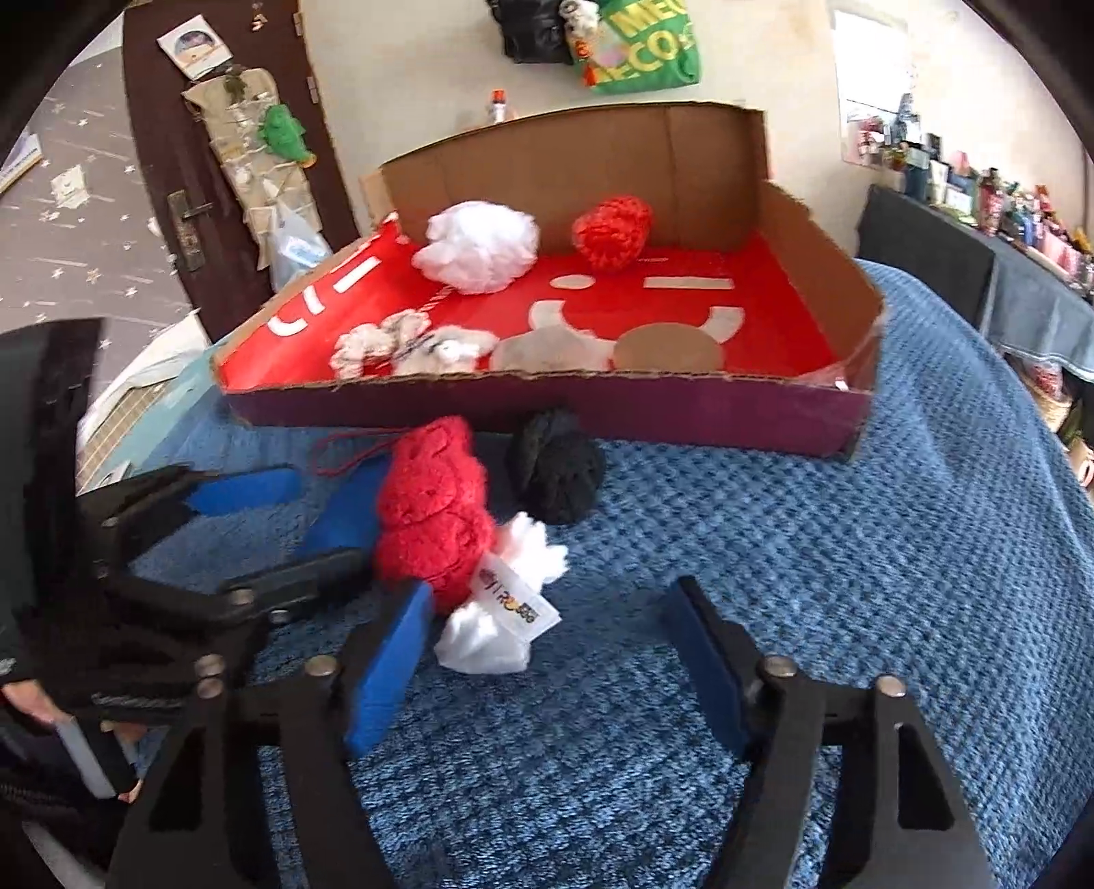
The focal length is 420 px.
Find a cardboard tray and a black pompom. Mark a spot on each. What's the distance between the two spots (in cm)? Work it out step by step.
Cardboard tray: at (545, 399), depth ≈ 15.0 cm
Black pompom: at (558, 472), depth ≈ 13.6 cm
Gap in the image plane ≈ 2.7 cm
Depth gap = 15.0 − 13.6 = 1.4 cm
Distance = √(gap in the image plane² + depth gap²) = √(2.7² + 1.4²) = 3.0 cm
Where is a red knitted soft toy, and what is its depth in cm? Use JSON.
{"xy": [435, 510], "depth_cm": 12.3}
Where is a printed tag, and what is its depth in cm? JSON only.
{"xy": [510, 609], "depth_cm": 10.5}
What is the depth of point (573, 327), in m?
0.238
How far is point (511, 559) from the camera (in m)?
0.117
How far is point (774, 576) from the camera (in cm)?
11.6
